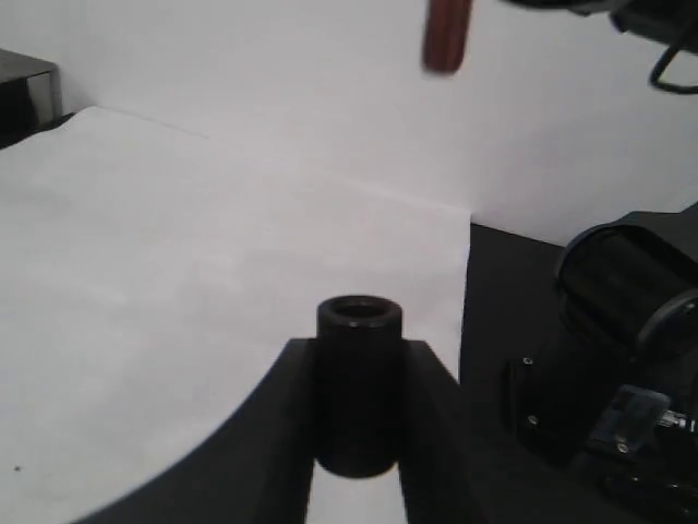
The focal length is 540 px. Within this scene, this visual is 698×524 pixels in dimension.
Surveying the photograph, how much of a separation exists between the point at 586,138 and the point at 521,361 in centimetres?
30.2

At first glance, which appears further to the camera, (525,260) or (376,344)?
(525,260)

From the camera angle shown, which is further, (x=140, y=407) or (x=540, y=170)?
(x=540, y=170)

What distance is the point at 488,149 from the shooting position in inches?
26.39

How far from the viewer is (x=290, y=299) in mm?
523

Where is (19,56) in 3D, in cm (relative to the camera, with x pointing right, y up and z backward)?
(-44.0, 24.3, -72.3)

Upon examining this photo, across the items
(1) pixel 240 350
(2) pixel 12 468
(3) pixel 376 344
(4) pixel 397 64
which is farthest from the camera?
(4) pixel 397 64

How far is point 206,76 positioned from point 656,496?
63.7 cm

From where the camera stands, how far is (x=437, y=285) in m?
0.589

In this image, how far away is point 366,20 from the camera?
62.0cm

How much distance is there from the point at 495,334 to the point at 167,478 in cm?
51.7

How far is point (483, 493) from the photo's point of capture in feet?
0.211

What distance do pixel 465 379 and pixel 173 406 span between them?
0.249 meters

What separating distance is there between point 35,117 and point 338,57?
0.405 metres

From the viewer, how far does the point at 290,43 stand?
2.120 feet

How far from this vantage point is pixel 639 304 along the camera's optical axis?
32.8 centimetres

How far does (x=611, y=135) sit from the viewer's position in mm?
649

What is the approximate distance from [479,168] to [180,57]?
0.402 metres

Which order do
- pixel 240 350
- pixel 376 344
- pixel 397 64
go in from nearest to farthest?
pixel 376 344
pixel 240 350
pixel 397 64

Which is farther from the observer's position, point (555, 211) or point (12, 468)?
point (555, 211)

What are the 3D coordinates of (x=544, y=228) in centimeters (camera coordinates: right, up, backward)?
(25.6, 1.3, -71.0)

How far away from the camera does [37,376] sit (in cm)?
39.7

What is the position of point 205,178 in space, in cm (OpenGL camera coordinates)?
(-18.0, 7.5, -67.5)
